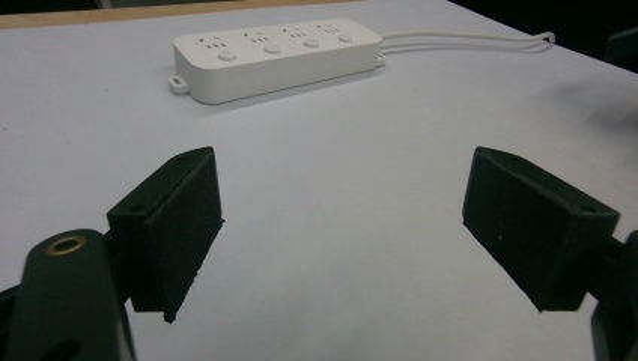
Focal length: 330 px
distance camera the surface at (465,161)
I'd say 25.9 cm.
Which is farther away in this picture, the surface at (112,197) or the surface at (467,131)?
Probably the surface at (467,131).
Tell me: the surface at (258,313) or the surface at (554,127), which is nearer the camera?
The surface at (258,313) is nearer the lens.
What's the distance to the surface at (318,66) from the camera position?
30.6 cm, roughly.
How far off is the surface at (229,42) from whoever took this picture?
Maybe 28.3 cm.
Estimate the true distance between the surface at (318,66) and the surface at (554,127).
About 24.1 cm apart.
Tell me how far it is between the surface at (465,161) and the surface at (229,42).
roughly 22.2 cm
